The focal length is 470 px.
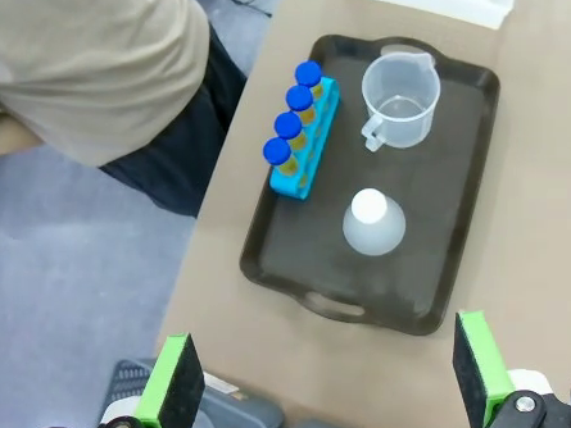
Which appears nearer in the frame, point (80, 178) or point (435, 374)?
point (435, 374)

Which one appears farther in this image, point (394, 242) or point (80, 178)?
point (80, 178)

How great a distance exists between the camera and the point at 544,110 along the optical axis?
609mm

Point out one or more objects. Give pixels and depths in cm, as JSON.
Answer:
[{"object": "light blue rack", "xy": [304, 141], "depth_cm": 61.9}]

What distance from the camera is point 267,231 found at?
667 millimetres

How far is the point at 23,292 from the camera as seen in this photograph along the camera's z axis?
72.08 inches

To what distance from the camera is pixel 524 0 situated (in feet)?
2.111

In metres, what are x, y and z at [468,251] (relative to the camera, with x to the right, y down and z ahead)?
(0.251, 0.052, 0.603)

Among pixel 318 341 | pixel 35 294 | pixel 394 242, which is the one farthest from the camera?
pixel 35 294

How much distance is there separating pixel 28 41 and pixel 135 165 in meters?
0.368

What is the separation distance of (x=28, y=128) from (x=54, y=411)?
1.520m

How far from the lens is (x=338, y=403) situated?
0.604 m

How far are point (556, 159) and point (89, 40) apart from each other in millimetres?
673

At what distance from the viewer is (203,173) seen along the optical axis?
94.6 cm

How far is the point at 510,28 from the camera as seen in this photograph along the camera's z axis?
642 millimetres

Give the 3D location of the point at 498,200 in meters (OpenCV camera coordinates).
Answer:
(0.297, -0.018, 0.605)

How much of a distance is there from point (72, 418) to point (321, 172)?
5.370 feet

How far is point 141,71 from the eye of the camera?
25.42 inches
